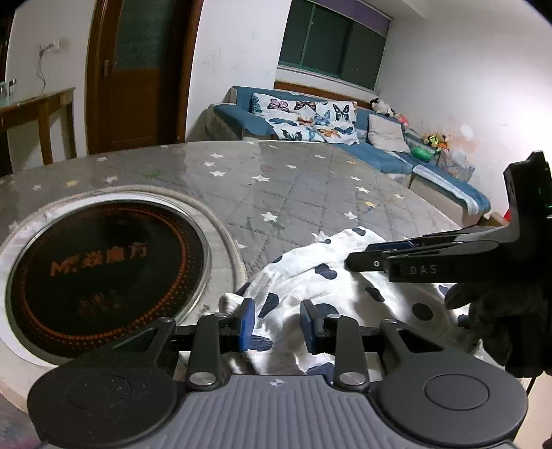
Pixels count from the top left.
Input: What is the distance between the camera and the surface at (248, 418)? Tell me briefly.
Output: Somewhere near 4.6 centimeters.
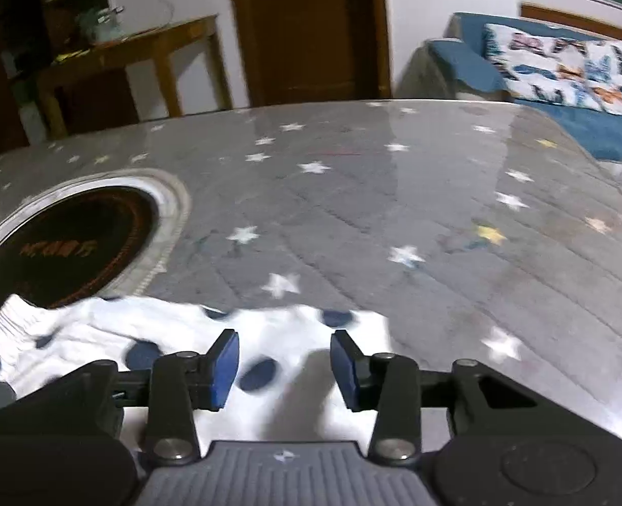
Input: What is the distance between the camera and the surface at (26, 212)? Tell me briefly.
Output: Somewhere near 37.6 centimeters.
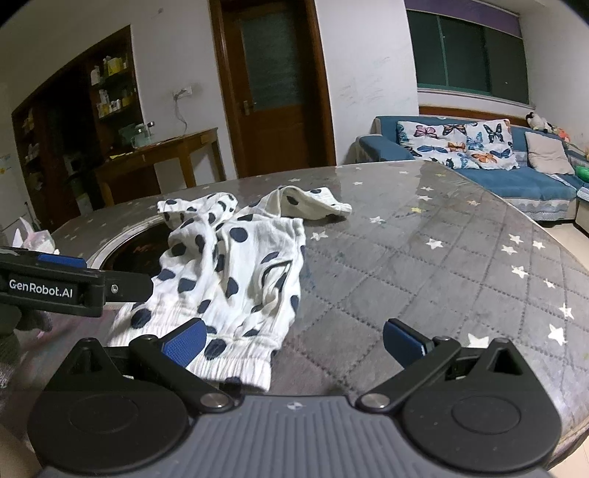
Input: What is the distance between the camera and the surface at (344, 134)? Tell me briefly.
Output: Somewhere near 205.2 centimeters.
